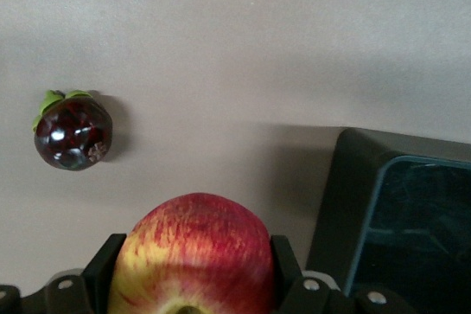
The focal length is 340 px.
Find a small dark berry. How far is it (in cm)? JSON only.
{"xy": [72, 132], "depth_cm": 25.1}
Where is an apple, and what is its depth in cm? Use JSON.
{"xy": [192, 265], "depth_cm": 11.5}
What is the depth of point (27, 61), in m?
0.288
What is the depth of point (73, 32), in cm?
28.0
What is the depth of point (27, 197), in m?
0.324
